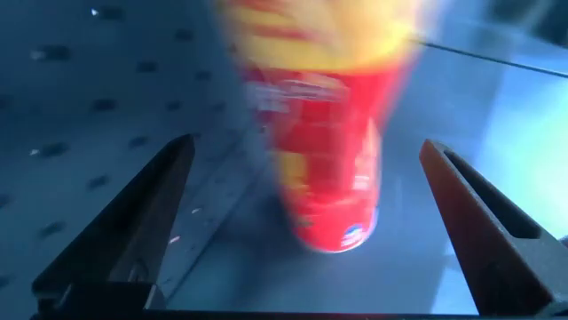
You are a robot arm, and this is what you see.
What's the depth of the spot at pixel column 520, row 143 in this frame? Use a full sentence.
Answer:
The spot at pixel column 520, row 143 appears at a camera distance of 25 cm.
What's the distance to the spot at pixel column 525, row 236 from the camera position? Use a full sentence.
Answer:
The spot at pixel column 525, row 236 sits 8 cm from the camera.
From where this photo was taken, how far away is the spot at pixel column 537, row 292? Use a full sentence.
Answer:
Seen from the camera, the spot at pixel column 537, row 292 lies at a depth of 7 cm.
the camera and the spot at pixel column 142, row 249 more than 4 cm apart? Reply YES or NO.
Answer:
YES
